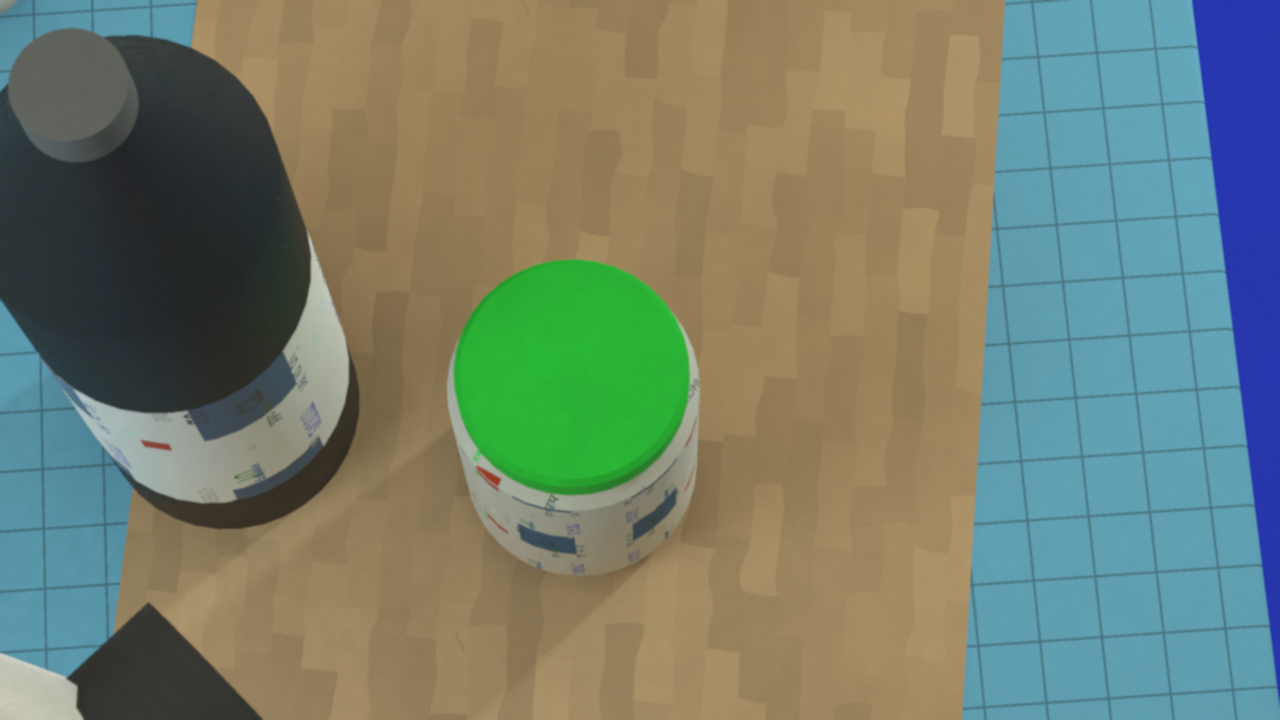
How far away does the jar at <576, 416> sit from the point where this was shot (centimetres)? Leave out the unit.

96.4

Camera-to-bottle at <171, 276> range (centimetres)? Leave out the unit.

84.7

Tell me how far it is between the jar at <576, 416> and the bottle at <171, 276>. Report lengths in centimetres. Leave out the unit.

16.2

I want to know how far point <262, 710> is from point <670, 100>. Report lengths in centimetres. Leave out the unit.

25.5

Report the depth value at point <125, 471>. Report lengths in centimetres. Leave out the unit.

104.6

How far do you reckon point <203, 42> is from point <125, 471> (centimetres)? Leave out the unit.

17.2

